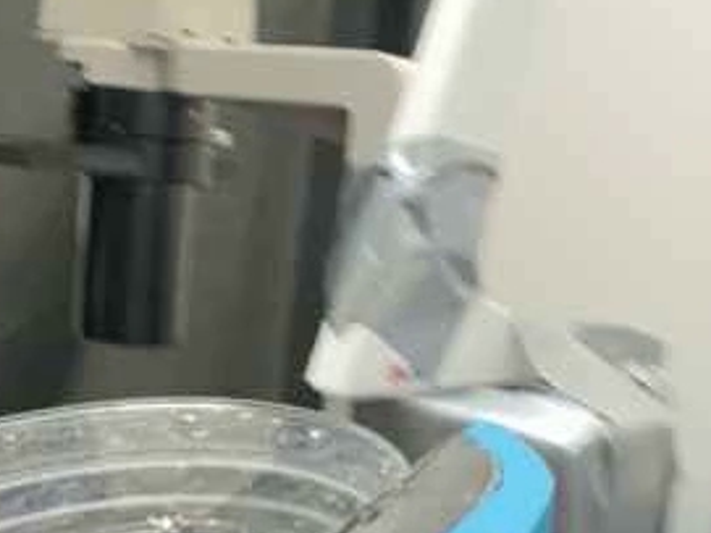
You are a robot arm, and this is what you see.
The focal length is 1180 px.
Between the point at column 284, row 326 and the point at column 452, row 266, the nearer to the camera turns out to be the point at column 452, row 266.
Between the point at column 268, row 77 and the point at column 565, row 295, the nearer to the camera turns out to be the point at column 268, row 77.
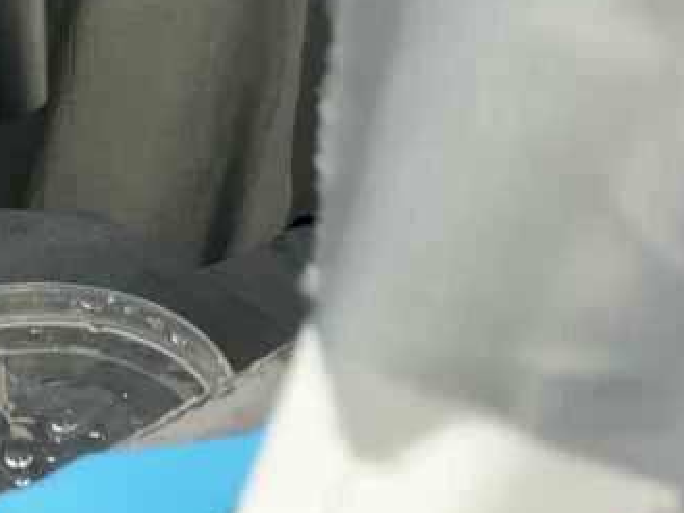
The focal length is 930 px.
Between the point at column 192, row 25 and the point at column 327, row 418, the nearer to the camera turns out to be the point at column 327, row 418.
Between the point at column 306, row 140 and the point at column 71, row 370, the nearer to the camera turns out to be the point at column 71, row 370.
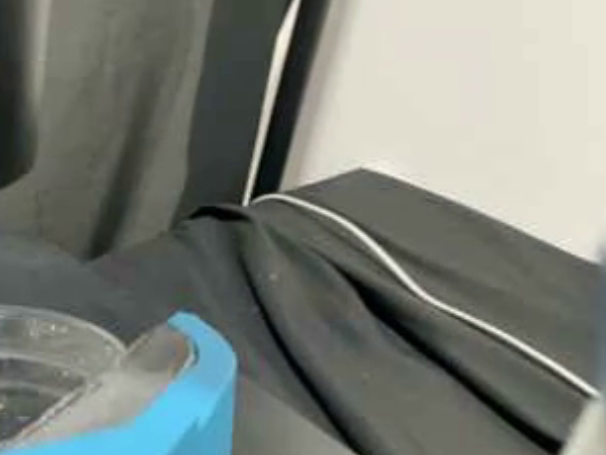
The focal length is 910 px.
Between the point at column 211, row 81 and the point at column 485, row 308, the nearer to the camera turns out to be the point at column 485, row 308.
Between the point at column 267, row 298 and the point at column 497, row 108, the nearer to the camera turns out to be the point at column 267, row 298.
